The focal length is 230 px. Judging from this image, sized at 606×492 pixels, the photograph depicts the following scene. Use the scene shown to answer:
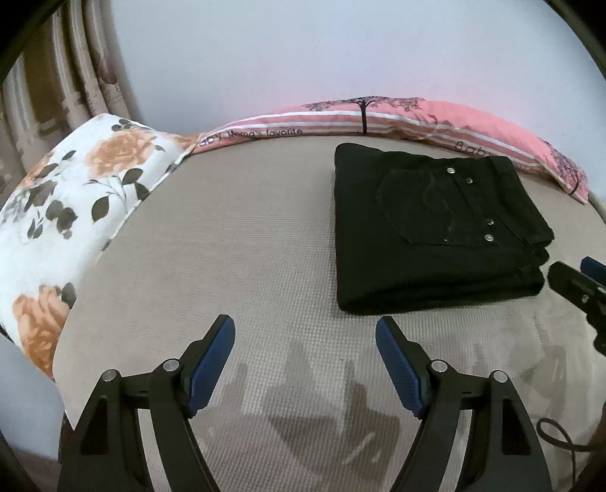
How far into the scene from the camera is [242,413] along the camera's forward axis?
0.152 m

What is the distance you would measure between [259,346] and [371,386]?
0.099 meters

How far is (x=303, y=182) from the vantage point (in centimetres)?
33.5

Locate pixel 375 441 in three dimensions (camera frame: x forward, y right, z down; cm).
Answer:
(12.7, 5.4, 13.7)

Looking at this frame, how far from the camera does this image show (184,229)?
0.305 metres

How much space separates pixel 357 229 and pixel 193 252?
199 millimetres

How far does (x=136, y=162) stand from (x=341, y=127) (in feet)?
1.453

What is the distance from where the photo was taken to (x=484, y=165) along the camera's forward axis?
24.3 centimetres

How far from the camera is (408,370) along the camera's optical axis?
0.240ft

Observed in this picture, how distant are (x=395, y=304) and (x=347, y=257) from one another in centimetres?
6.1

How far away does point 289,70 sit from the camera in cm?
46.4

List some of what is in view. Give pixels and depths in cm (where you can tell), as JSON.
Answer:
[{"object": "beige mattress", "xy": [235, 257], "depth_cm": 25.7}, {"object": "white floral pillow", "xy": [68, 212]}, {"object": "dark cable", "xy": [561, 435]}, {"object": "black pants", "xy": [436, 231], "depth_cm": 21.1}]

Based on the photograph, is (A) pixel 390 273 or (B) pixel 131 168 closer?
(A) pixel 390 273

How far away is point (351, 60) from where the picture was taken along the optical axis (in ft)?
1.351

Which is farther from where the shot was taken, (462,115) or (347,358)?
(462,115)

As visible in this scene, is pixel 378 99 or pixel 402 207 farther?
pixel 378 99

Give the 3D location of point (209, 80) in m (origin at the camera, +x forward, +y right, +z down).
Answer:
(0.517, -0.283, -0.532)

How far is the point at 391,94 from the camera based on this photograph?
0.445 m
